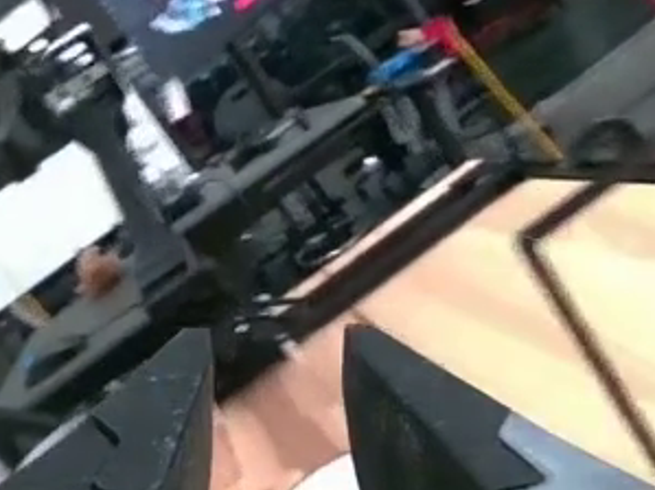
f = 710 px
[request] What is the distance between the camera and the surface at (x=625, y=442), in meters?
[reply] 0.328
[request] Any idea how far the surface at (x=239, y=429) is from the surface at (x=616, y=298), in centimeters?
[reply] 37.5
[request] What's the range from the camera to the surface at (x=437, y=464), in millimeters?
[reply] 74
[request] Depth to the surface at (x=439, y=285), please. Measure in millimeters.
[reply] 586
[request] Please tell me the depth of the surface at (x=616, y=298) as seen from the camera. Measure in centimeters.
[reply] 43.1
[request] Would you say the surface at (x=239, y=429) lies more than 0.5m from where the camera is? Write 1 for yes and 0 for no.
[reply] 1
